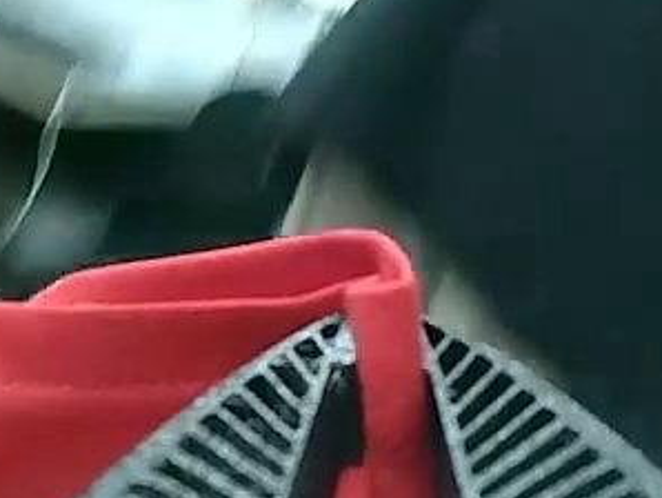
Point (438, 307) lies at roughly 702 mm from the camera.
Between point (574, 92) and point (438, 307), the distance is 180 mm.
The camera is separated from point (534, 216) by 649 mm.
